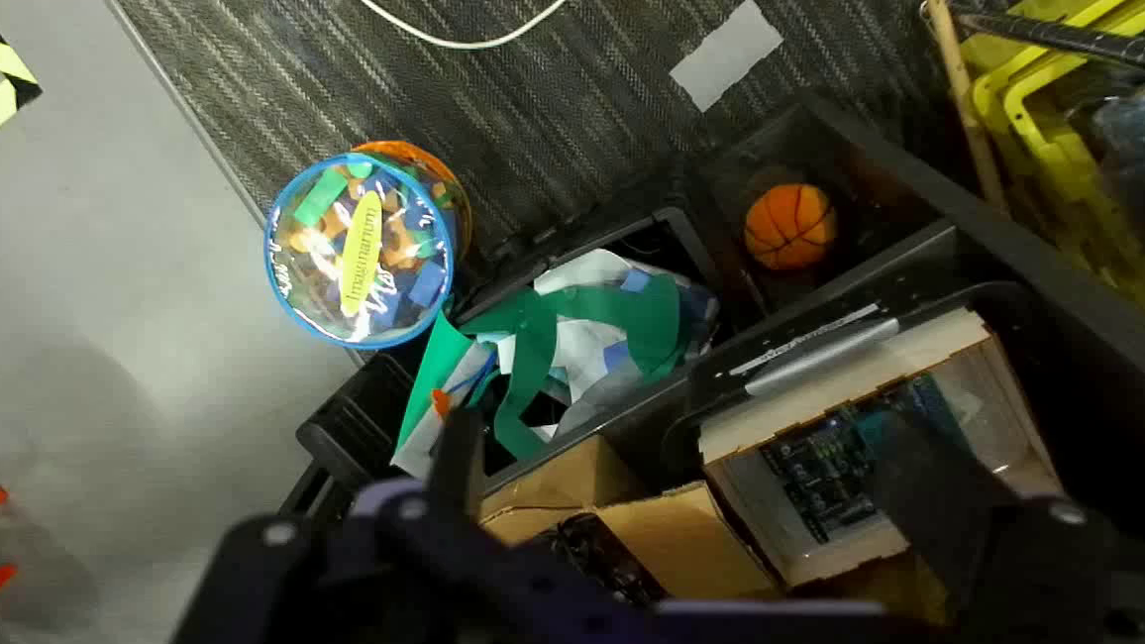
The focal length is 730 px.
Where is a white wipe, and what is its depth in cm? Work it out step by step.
Position in the image: (740, 43)
Opposite edges: (708, 34), (744, 75)
Apparent span = sqrt((744 - 708)**2 + (75 - 34)**2) = 55 px
Physical span ~ 9.6 cm
Distance from the camera = focal length * physical span / apparent span = 730 * 9.6 / 55 = 127.4 cm
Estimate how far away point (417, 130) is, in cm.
141.3
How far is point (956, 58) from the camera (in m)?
1.047
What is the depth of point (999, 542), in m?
0.116
